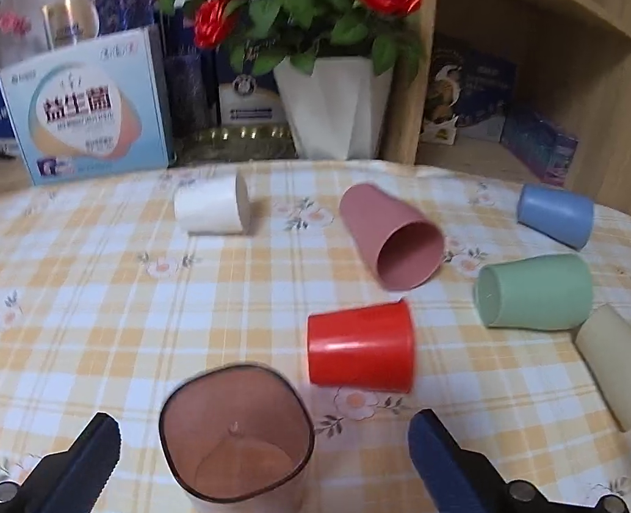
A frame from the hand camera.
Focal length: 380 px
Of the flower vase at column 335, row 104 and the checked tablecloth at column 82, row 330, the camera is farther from the flower vase.
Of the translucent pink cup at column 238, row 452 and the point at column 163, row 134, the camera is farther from the point at column 163, row 134.
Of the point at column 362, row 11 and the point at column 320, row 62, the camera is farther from the point at column 320, row 62.
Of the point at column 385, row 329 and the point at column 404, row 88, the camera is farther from the point at column 404, row 88.
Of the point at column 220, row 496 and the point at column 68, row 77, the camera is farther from the point at column 68, row 77.
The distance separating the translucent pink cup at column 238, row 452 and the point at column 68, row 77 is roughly 57 cm.
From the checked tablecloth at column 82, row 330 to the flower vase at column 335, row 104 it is 39 cm.
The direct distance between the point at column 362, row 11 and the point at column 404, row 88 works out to 14 cm.
